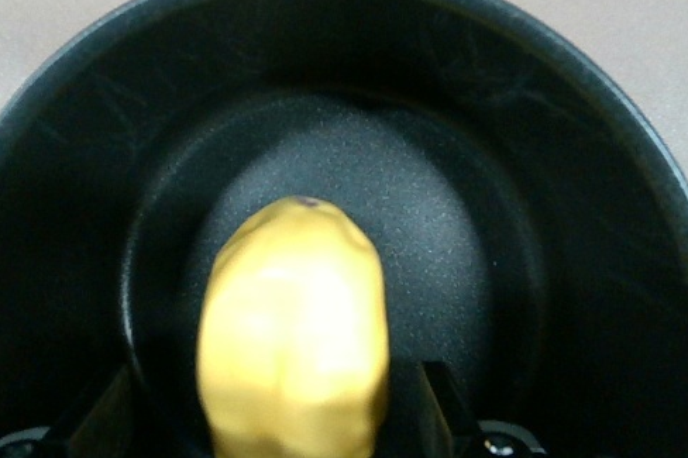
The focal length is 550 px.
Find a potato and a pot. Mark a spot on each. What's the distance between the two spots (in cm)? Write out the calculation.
Potato: at (295, 353), depth ≈ 14.4 cm
Pot: at (561, 192), depth ≈ 15.7 cm
Gap across the image ≈ 8.7 cm
Depth gap = 15.7 - 14.4 = 1.3 cm
Distance = sqrt(gap across the image^2 + depth gap^2) = sqrt(8.7^2 + 1.3^2) = 8.8 cm
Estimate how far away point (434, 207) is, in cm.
19.2
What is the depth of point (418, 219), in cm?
19.3
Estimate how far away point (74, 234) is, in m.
0.169
